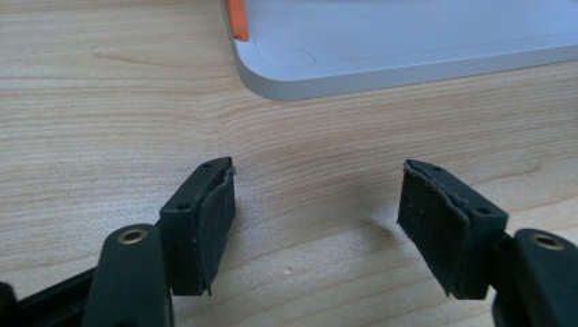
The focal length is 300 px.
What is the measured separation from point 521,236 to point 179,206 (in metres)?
0.074

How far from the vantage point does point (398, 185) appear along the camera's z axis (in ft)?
0.395

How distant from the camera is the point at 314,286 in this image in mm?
98

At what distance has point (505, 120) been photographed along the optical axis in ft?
0.477

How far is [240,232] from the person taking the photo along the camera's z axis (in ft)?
0.343

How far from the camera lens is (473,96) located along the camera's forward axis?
15.2 cm

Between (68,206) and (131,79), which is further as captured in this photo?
(131,79)

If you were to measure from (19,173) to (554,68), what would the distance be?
26.7 centimetres

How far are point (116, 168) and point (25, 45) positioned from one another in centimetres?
8.8

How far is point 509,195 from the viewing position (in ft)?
0.404

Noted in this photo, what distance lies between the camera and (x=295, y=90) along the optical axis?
0.134 m

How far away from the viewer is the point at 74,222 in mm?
101

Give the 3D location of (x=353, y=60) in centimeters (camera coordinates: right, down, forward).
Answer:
(3.2, -5.0, 14.4)

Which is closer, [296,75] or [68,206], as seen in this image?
[68,206]

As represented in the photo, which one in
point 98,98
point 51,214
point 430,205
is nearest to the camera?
point 430,205

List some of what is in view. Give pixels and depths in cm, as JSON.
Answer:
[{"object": "grey two-tier stand", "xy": [409, 41], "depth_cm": 15.8}]

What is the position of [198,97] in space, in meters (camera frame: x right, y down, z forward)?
(-0.041, -0.030, 0.134)
